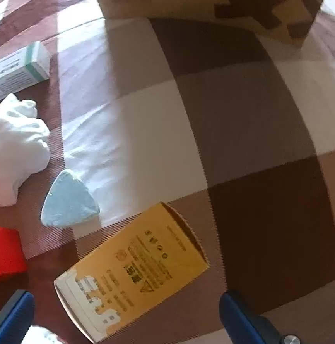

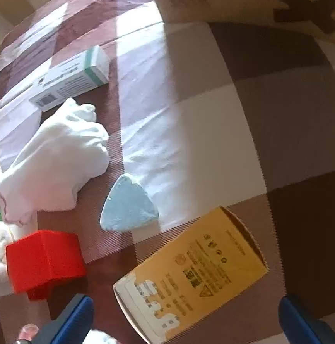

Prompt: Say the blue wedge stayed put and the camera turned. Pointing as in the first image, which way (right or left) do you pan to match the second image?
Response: Left

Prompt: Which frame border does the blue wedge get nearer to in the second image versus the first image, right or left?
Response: Right

